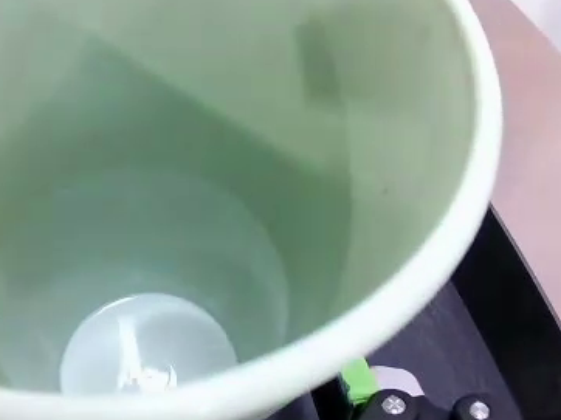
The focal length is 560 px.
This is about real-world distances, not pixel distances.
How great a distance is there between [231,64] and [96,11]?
0.109 feet

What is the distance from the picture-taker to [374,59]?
4.02 inches

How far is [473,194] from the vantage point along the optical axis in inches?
2.59

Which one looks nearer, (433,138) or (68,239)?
(433,138)

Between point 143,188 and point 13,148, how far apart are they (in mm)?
41

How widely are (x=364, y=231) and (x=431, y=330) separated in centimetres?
12.8

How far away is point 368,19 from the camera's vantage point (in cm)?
10.0

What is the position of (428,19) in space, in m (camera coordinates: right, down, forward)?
(0.025, -0.030, 0.086)

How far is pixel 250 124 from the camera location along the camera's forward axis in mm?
134

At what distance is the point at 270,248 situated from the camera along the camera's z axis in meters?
0.155

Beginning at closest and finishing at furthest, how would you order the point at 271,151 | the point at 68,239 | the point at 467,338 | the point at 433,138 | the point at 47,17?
the point at 433,138, the point at 47,17, the point at 271,151, the point at 68,239, the point at 467,338

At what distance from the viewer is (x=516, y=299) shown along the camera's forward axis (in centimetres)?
21.3

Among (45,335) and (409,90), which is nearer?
(409,90)

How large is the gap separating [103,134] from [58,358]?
0.249 ft

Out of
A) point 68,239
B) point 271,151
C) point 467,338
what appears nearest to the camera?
point 271,151

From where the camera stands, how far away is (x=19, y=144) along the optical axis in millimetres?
127

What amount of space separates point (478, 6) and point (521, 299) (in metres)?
0.227

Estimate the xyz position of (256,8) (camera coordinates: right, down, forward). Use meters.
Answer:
(-0.004, -0.043, 0.115)

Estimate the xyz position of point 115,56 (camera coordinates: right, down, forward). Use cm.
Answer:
(-3.8, -3.6, 12.5)

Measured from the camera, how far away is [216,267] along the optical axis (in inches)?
6.78

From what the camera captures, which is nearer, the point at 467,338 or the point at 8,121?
the point at 8,121

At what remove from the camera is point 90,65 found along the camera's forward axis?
0.409ft

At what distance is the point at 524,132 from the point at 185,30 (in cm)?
23.6
